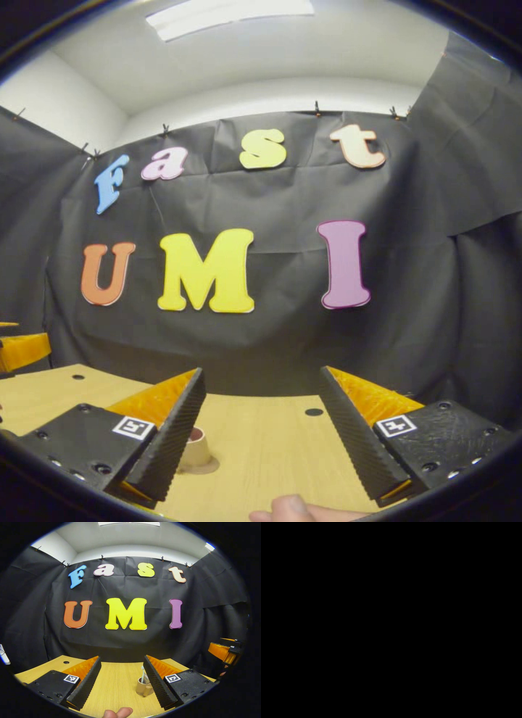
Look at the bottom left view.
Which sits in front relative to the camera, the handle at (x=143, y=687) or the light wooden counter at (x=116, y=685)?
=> That would be the handle.
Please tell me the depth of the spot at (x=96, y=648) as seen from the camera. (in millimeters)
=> Looks like 421mm.
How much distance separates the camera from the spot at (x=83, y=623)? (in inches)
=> Roughly 16.8in from the viewpoint.
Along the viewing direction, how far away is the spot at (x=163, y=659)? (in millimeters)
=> Roughly 469mm from the viewpoint.
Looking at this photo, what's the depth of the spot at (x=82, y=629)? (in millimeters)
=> 421mm from the camera.
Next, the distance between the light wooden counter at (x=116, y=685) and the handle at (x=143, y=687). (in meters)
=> ~0.107m
